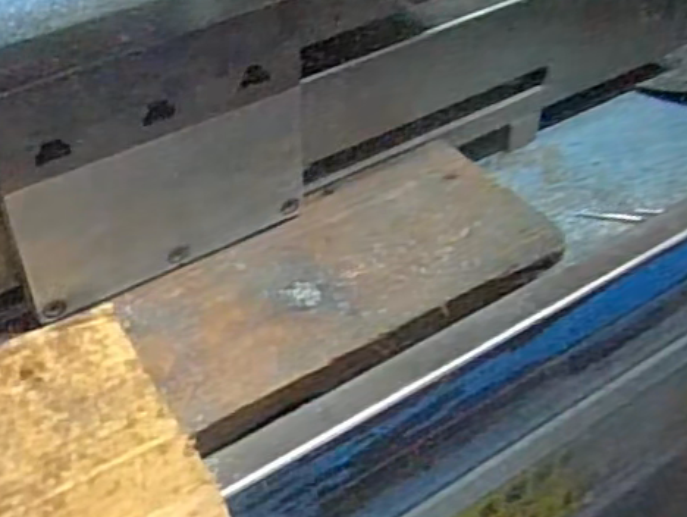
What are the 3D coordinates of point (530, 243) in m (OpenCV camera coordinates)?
(0.116, -0.011, 0.561)

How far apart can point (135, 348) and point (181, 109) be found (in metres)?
0.133

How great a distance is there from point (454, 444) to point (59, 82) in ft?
1.000

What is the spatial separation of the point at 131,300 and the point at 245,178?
3.90 inches

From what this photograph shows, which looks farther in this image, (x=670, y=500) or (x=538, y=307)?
(x=670, y=500)

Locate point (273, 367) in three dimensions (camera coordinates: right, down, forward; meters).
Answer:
(-0.038, 0.058, 0.463)

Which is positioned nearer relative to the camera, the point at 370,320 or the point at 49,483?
the point at 49,483

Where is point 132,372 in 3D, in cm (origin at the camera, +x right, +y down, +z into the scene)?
(-11.2, 6.1, 44.8)

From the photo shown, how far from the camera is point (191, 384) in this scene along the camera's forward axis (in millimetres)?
451

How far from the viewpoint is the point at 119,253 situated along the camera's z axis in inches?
18.60

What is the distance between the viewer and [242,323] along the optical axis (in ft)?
1.588

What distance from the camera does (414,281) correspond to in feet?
1.707

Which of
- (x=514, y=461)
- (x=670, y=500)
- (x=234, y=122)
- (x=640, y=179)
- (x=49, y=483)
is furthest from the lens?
(x=670, y=500)

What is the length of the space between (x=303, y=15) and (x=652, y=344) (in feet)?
1.131

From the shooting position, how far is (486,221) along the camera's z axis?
1.849 ft

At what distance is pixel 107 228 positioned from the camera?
0.457 metres

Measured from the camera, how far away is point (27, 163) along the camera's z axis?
399 millimetres

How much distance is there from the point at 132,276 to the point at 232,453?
0.128 m

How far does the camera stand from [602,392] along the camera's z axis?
24.47 inches

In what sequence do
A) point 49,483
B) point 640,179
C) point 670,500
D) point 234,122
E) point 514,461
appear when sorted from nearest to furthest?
point 49,483 → point 234,122 → point 514,461 → point 640,179 → point 670,500

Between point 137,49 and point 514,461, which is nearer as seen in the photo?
point 137,49

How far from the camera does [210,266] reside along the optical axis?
0.516m

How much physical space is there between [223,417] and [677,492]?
549 millimetres
